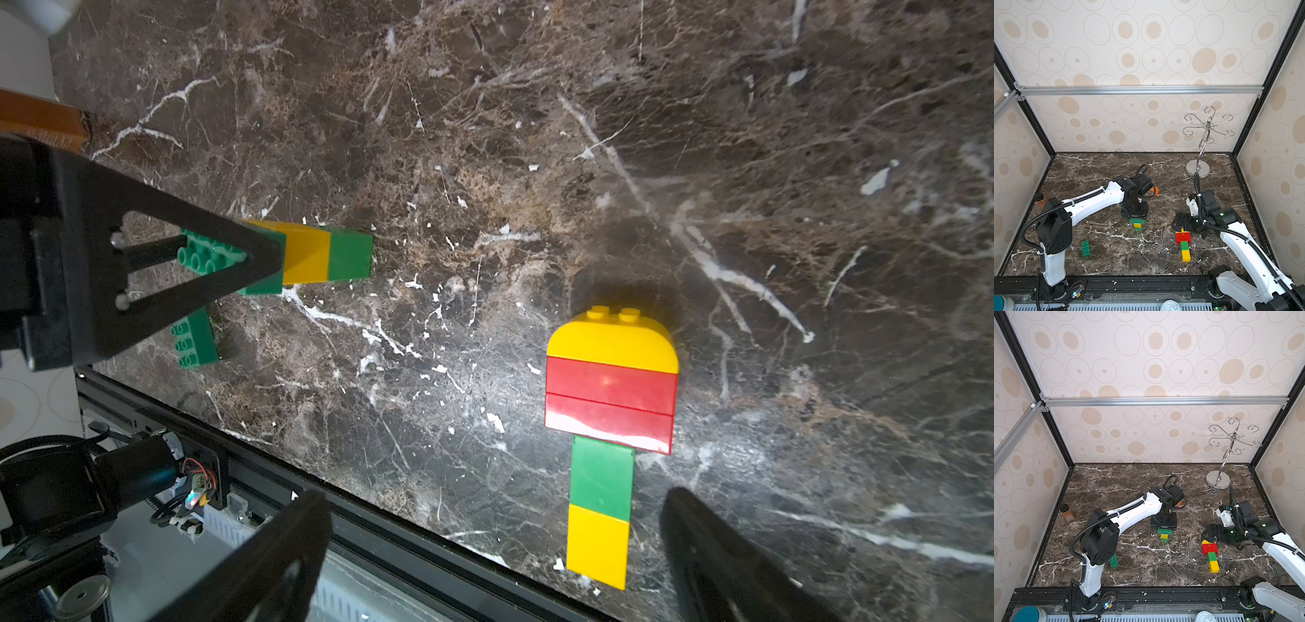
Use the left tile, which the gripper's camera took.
Operator: What's the actual width across the yellow brick at [596, 544], in inches?
Robot: 1.3 in
